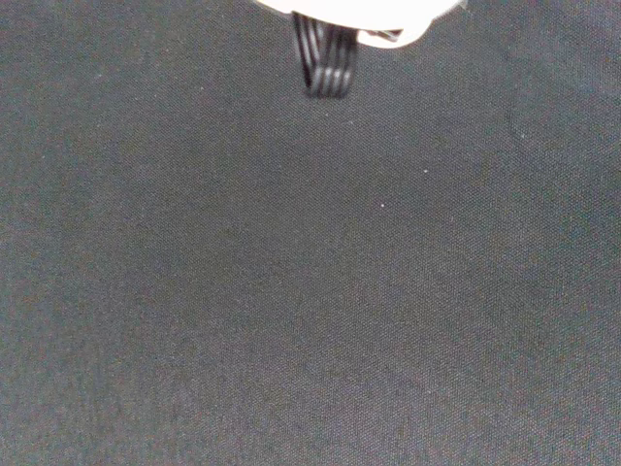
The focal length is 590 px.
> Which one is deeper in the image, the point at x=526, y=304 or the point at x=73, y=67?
the point at x=73, y=67
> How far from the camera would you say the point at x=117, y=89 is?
22.6 cm
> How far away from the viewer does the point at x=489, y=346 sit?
19.4 cm
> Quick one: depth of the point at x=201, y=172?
21.7 cm
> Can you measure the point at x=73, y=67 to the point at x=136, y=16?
3.2 cm
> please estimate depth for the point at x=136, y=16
22.7 cm
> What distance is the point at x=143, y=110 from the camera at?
22.4 cm
